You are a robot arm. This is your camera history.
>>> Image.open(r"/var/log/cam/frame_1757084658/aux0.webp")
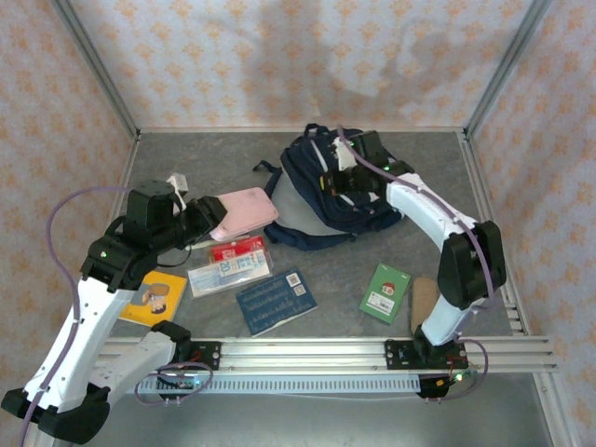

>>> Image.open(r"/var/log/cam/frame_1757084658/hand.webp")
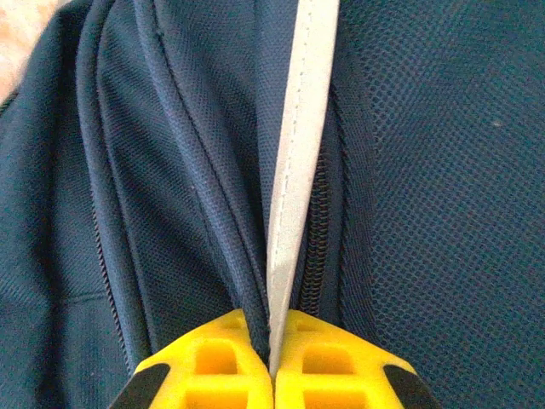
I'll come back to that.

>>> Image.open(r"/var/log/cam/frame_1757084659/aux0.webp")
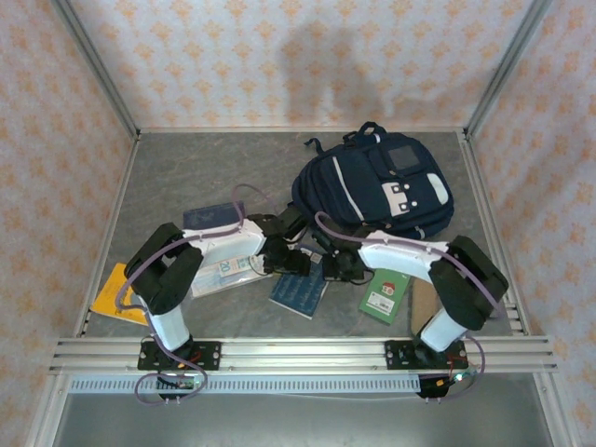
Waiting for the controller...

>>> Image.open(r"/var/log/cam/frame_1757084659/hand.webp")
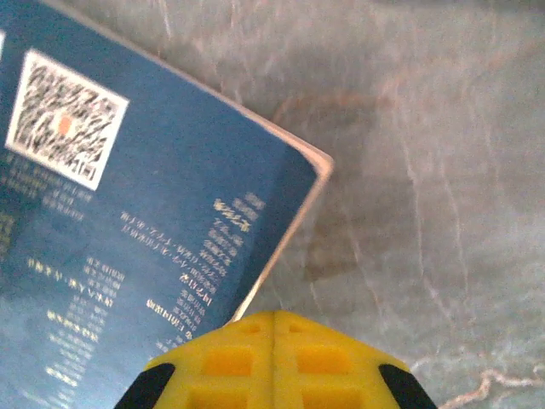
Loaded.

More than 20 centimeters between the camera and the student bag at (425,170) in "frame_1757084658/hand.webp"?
No
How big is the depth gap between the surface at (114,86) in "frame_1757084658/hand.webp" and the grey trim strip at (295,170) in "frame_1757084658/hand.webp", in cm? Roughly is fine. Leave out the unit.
4
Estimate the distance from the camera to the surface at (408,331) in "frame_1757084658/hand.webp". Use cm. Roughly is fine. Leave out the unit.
10
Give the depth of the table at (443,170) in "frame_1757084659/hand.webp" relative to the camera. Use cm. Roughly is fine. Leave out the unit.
8
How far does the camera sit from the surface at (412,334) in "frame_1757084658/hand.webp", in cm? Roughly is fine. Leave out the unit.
10
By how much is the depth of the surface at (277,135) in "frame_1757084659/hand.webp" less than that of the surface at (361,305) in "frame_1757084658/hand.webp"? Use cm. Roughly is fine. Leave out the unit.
2
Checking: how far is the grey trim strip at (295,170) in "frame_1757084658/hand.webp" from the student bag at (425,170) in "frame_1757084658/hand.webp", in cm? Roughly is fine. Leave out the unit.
6
